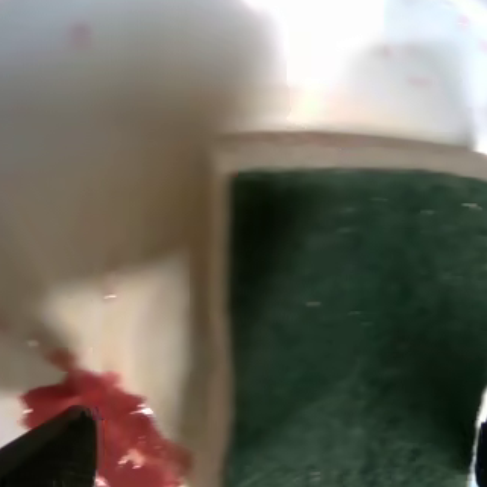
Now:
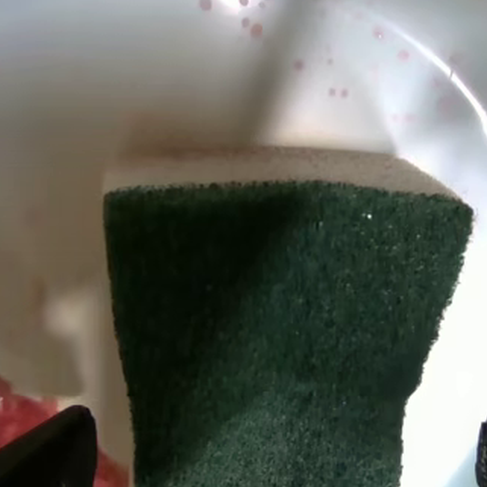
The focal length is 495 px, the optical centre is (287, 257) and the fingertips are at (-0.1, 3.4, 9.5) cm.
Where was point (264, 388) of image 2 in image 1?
[351, 372]
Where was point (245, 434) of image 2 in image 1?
[327, 417]
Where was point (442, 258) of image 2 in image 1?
out of view
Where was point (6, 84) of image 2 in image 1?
[102, 57]
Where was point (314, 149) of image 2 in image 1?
[397, 139]
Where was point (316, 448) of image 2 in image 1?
[392, 433]
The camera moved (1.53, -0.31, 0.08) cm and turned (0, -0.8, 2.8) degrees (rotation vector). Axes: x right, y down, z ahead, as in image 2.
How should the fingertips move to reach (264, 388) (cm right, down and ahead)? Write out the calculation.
In image 1: (351, 372)
Lens distortion: small
Without the rotation = (351, 372) rotated by (0, 0.8, -2.8) degrees = (364, 369)
Disparity in x = 364 − 264 = 100 px
Pixels from centre = 364 − 287 = 77 px
Depth = (focal length × move right − pixels from centre × move ahead) ÷ disparity = (495 × 1.53 − 77 × 0.08) ÷ 100 = (757.35 − 6.16) ÷ 100 = 751.19 ÷ 100 = 7.5 cm
Right of the camera = (x − centre x) × depth ÷ focal length = (264 − 287) × 7.5 ÷ 495 = -0.3 cm
Down from the camera = (y − centre y) × depth ÷ focal length = (388 − 257) × 7.5 ÷ 495 = 2.0 cm
From the fingertips = (right, down, depth) − fingertips = (-0.3, 2.0, 7.5) − (-0.1, 3.4, 9.5) = (-0.2, -1.4, -2.0) cm
Between the fingers? no
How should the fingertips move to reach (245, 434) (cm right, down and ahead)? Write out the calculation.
In image 1: (327, 417)
Lens distortion: small
Without the rotation = (327, 417) rotated by (0, 0.8, -2.8) degrees = (342, 415)
Disparity in x = 342 − 245 = 97 px
Pixels from centre = 342 − 287 = 55 px
Depth = (focal length × move right − pixels from centre × move ahead) ÷ disparity = (495 × 1.53 − 55 × 0.08) ÷ 97 = (757.35 − 4.4) ÷ 97 = 752.95 ÷ 97 = 7.8 cm
Right of the camera = (x − centre x) × depth ÷ focal length = (245 − 287) × 7.8 ÷ 495 = -0.7 cm
Down from the camera = (y − centre y) × depth ÷ focal length = (434 − 257) × 7.8 ÷ 495 = 2.8 cm
From the fingertips = (right, down, depth) − fingertips = (-0.7, 2.8, 7.8) − (-0.1, 3.4, 9.5) = (-0.6, -0.6, -1.7) cm
Between the fingers? maybe
